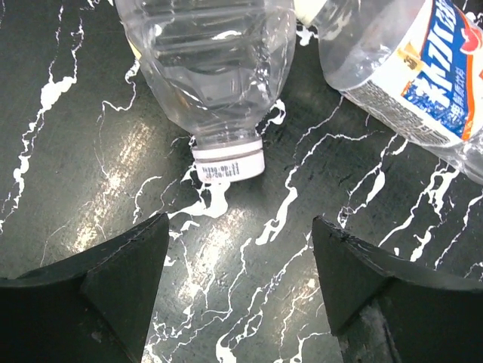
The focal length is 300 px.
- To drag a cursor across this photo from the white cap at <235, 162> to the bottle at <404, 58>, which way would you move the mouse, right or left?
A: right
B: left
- A
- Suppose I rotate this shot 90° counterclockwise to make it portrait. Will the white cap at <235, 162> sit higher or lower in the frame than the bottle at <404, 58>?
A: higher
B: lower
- B
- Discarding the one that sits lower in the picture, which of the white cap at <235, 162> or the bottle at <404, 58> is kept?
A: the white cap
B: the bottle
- B
